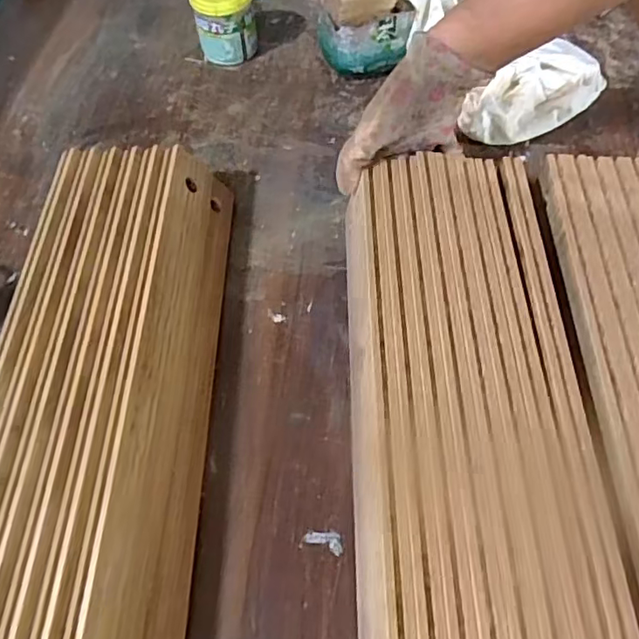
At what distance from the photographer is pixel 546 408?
343 millimetres

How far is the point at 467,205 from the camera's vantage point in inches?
16.33

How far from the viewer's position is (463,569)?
311mm

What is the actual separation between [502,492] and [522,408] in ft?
0.170

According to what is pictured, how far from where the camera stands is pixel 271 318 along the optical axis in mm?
457

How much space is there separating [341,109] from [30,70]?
1.155ft

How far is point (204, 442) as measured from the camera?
0.410 metres

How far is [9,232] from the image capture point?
1.647ft

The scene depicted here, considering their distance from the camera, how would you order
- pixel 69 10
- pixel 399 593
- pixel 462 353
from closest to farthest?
pixel 399 593, pixel 462 353, pixel 69 10

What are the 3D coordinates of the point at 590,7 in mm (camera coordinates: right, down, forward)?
(169, -195, 324)

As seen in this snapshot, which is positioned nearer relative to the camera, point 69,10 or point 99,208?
point 99,208

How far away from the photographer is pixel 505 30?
0.345m

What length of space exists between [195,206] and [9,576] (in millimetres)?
277

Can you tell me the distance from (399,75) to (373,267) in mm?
142

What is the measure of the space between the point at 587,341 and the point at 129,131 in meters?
0.472

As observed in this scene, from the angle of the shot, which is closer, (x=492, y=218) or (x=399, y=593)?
(x=399, y=593)

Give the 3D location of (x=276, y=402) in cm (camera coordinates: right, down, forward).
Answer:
(-3.2, 6.0, 42.7)

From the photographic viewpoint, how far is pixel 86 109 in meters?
0.565

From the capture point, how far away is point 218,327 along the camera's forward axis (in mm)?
451

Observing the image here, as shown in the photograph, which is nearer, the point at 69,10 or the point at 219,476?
the point at 219,476

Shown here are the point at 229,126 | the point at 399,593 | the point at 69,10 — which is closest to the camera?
the point at 399,593

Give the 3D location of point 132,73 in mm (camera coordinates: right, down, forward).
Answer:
(-210, -277, 598)
